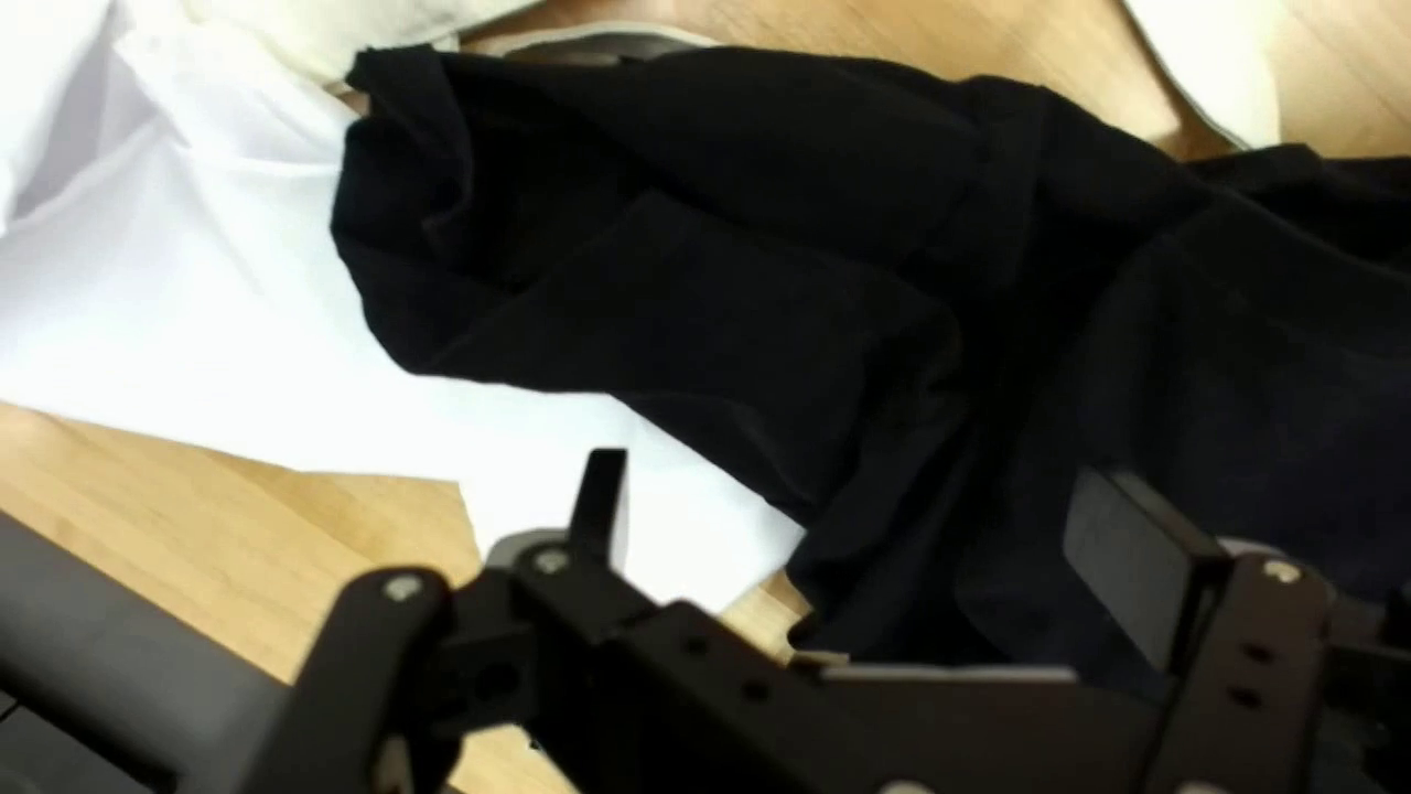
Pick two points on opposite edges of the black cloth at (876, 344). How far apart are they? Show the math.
Physical size ≈ 19.9 cm
Endpoints: (849, 650), (901, 66)
Size in pixels = √((901 − 849)² + (650 − 66)²) = 586 px
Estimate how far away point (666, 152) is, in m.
0.21
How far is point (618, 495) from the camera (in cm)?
13.5
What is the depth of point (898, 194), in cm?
21.9
